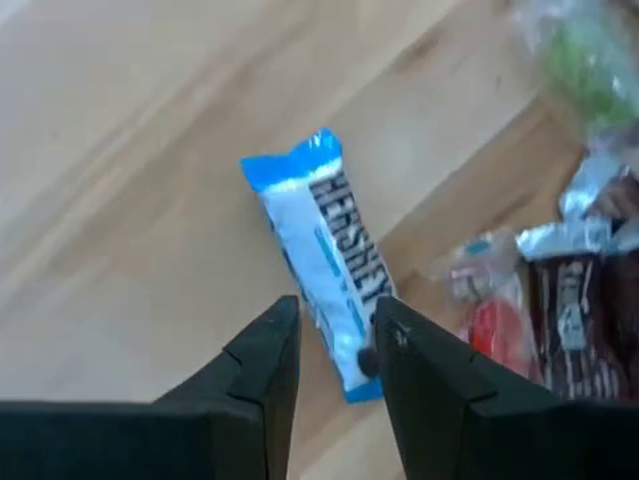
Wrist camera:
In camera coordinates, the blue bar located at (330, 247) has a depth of 13.5 cm.
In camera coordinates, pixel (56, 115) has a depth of 13.4 cm.
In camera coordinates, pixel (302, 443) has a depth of 15.2 cm.
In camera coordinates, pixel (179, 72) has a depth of 13.9 cm.
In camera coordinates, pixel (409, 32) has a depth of 15.0 cm.
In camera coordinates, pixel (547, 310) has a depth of 15.3 cm.
